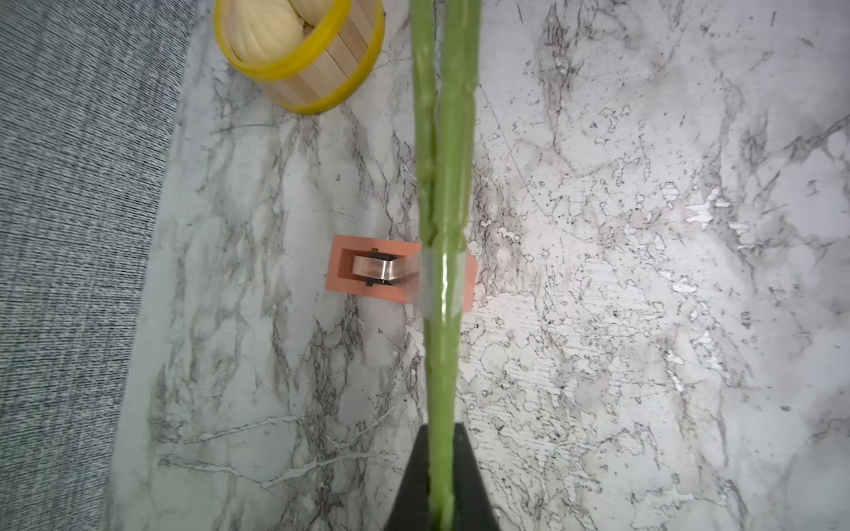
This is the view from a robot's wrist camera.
To grasp the tape dispenser located at [355, 268], the jaws have to slide left.
Depth-wise, along the approach, the tape dispenser located at [355, 268] lies in front of the fingers by 5.4 inches.
